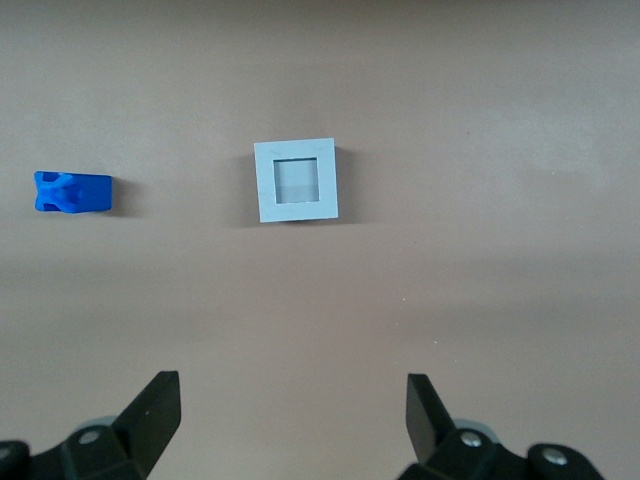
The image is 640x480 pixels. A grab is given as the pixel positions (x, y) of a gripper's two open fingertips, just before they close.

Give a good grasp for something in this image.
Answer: [[57, 159], [74, 226]]

